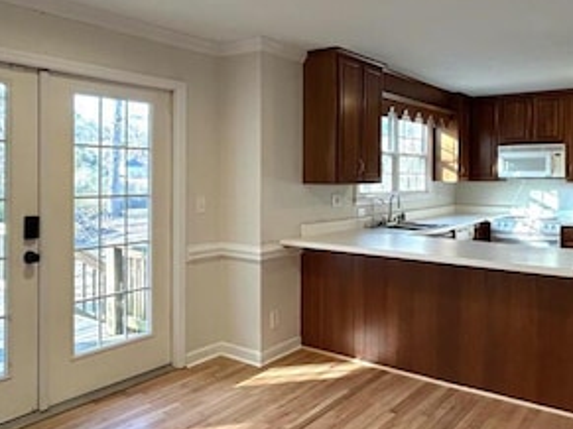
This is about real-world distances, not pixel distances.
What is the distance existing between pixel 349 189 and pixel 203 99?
156 cm

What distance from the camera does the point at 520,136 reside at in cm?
606

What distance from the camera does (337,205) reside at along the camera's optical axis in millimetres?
4611

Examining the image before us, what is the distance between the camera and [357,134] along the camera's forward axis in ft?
13.7

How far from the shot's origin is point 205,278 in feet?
13.3

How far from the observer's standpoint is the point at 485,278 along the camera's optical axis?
3.28m

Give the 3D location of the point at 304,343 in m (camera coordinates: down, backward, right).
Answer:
(1.02, -4.32, 0.17)

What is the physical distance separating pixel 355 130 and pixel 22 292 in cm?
253

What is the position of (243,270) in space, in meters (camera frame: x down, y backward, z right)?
(0.41, -4.04, -0.30)

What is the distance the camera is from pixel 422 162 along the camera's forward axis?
6087 mm

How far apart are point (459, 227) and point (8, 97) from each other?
4117 mm

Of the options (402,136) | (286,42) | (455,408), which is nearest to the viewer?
(455,408)

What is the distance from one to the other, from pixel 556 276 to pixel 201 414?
2.20m

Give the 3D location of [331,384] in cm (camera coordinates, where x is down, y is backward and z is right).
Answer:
(112, -358, 32)

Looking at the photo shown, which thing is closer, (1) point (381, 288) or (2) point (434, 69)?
(1) point (381, 288)

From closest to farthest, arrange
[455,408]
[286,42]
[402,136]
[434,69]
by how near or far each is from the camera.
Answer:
[455,408] < [286,42] < [434,69] < [402,136]

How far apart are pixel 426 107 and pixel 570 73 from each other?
4.84 feet

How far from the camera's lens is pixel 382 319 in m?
3.81

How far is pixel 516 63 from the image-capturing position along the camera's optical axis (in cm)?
442

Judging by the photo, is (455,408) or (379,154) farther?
(379,154)

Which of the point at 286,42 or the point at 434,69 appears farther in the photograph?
the point at 434,69

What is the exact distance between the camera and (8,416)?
310 cm

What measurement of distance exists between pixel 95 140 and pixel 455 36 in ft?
8.26
